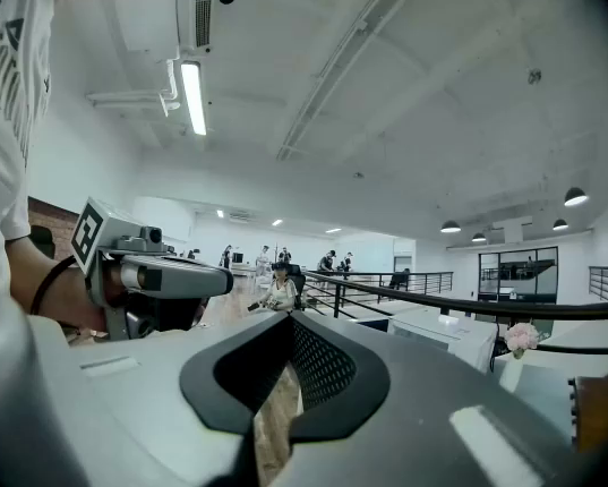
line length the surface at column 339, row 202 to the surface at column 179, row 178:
3495 millimeters
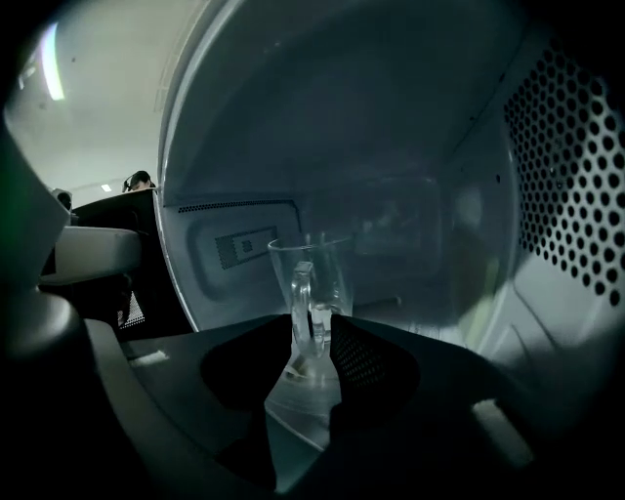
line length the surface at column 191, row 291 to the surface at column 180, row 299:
21 millimeters
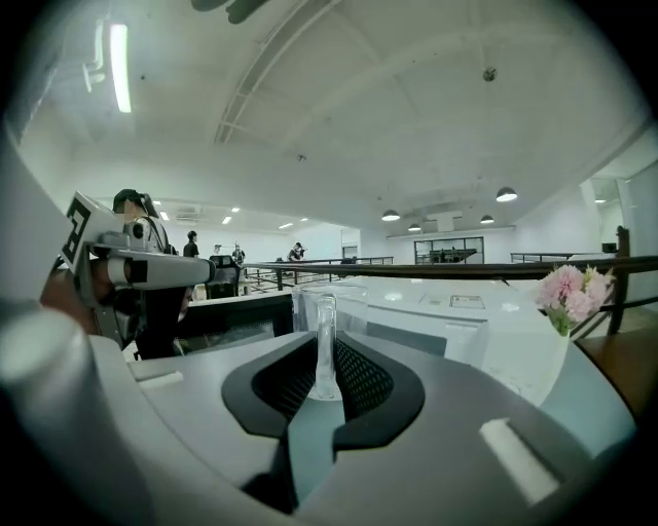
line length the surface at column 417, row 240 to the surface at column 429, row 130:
4713 millimeters
